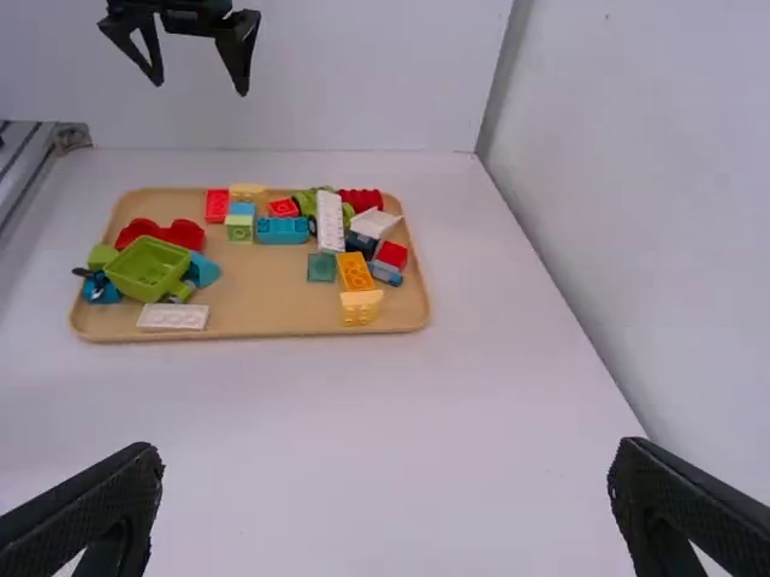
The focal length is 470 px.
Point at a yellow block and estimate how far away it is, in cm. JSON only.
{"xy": [359, 305], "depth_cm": 50.6}
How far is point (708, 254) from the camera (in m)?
0.43
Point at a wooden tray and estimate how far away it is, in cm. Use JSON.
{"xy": [262, 297], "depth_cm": 53.6}
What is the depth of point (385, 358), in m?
0.50
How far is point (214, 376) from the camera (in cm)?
45.7
